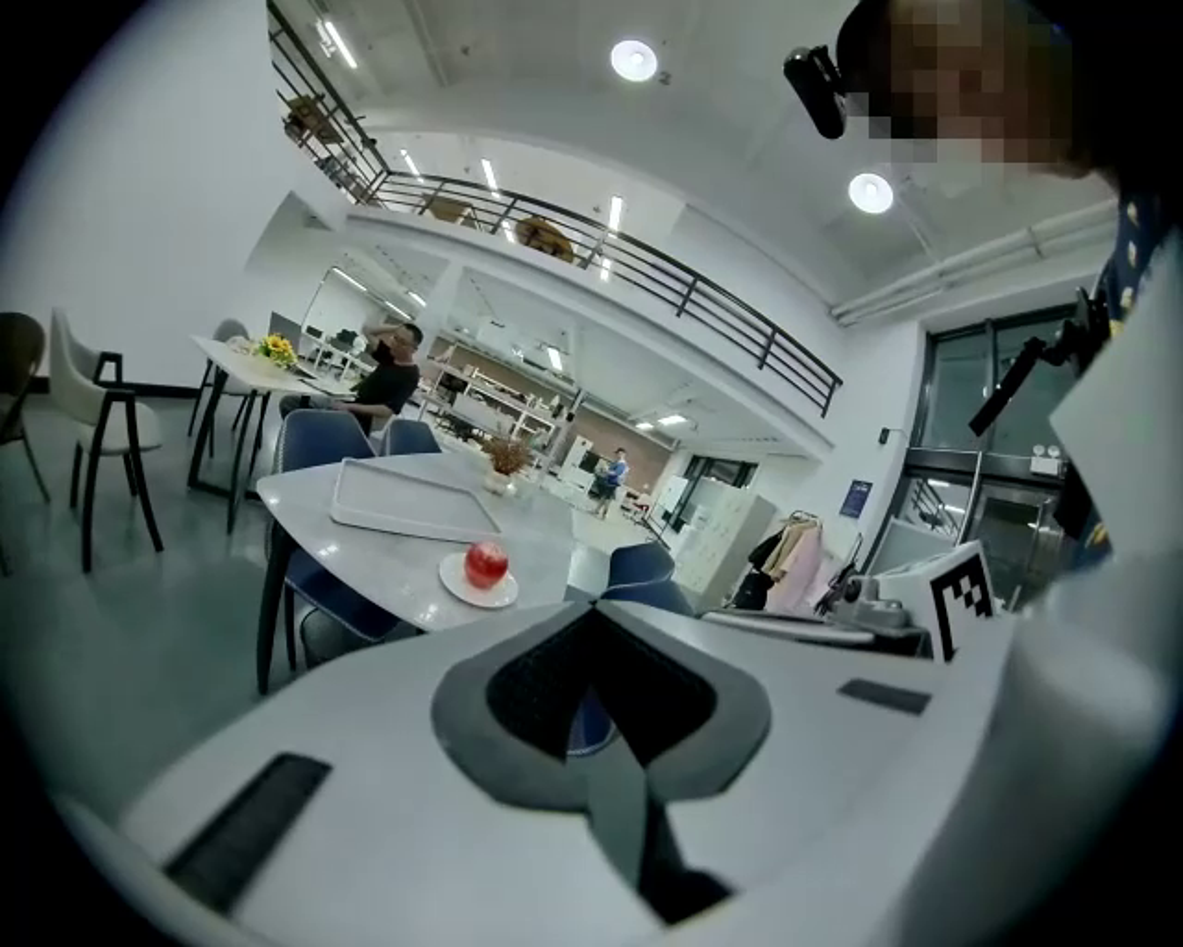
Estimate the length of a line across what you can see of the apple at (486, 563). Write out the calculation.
Real size ≈ 8.3 cm
Edges: (486, 542), (486, 589)
Apparent size = 589 - 542 = 47 px
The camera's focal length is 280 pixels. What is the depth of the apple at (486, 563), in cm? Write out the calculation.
Depth = focal length × real size / apparent size = 280 × 8.3 / 47 = 49.4 cm
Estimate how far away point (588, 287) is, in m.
2.785
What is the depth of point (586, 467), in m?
5.638
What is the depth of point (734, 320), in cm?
321.6
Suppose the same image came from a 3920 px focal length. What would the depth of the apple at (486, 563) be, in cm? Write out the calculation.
Depth = focal length × real size / apparent size = 3920 × 8.3 / 47 = 692.3 cm
